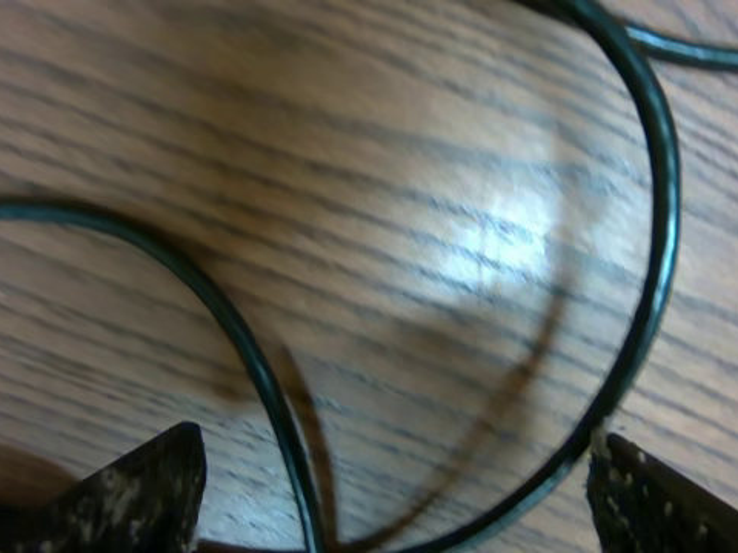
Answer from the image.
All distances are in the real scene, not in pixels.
The straight-line distance between point (692, 260) and point (259, 71) is 103 mm.
The camera sees point (259, 71) at a depth of 103 mm.
The estimated depth of point (120, 369) from the camera is 114 mm.
Measured from the camera, point (20, 145) is 107 mm away.
Point (137, 115) lies at roughly 105 mm from the camera.
